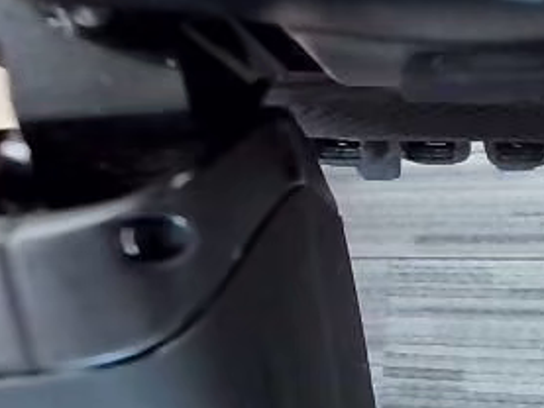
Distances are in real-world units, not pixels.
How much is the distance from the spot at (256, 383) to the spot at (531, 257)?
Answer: roughly 0.596 metres
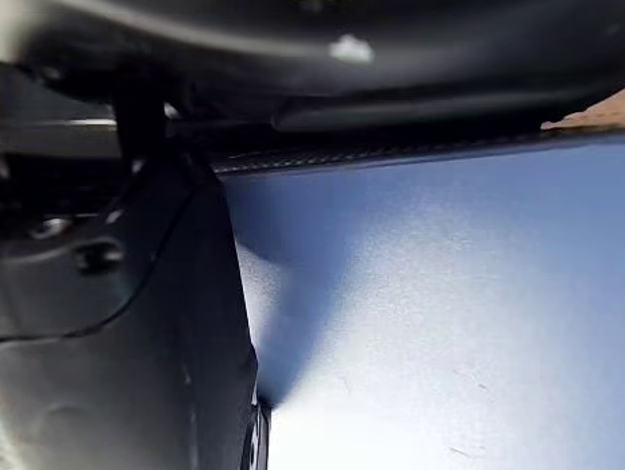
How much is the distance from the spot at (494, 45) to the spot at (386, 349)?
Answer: roughly 0.050 metres
